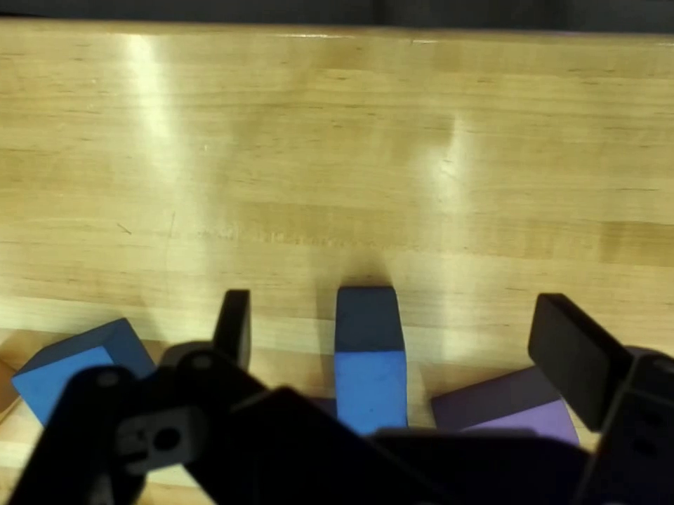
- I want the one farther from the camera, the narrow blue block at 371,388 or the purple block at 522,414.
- The purple block
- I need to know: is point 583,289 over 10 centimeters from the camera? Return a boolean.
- True
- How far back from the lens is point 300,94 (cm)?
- 29.3 centimeters
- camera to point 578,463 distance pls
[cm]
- 8.9 centimeters
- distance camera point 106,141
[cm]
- 30.6 centimeters
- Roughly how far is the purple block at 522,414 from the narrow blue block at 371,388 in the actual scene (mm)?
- 109 millimeters
